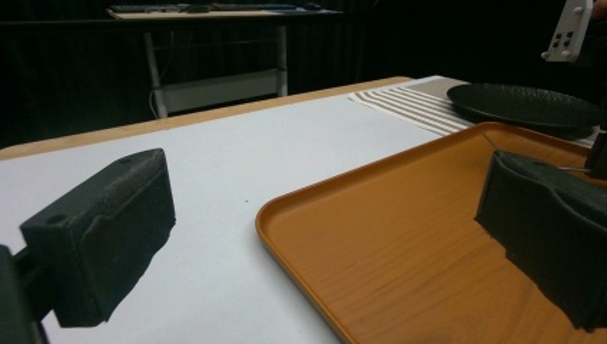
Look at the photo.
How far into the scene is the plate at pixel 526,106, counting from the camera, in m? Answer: Close to 0.500 metres.
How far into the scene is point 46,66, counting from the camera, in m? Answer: Close to 1.309 metres.
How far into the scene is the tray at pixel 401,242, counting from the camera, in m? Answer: Close to 0.236 metres.
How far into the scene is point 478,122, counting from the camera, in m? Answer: Close to 0.458 metres.
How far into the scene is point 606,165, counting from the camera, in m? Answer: Close to 0.291 metres.
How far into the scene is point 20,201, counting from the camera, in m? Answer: Close to 0.280 metres.
